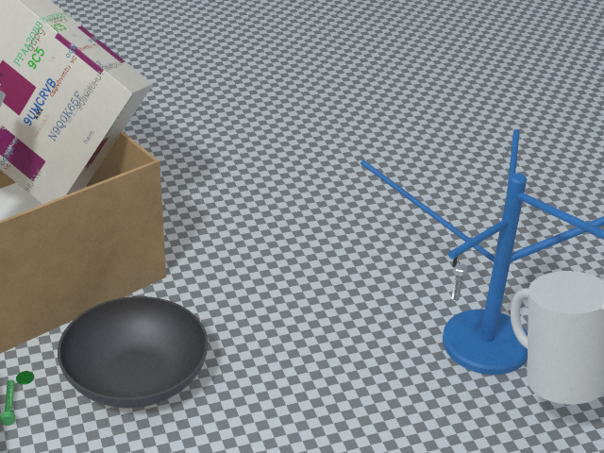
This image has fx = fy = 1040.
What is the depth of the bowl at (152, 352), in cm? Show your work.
True span ≈ 15.8 cm
Edge pixels: (58, 352), (207, 352)
Apparent span = 207 - 58 = 149 px
Distance = focal length * true span / apparent span = 1040 * 15.8 / 149 = 110.3 cm
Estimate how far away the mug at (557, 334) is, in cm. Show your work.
True span ≈ 12.8 cm
Edge pixels: (557, 272), (557, 402)
Apparent span = 402 - 272 = 130 px
Distance = focal length * true span / apparent span = 1040 * 12.8 / 130 = 102.4 cm
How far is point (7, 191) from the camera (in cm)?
127.2
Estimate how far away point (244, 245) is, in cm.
132.6
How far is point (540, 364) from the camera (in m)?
1.013
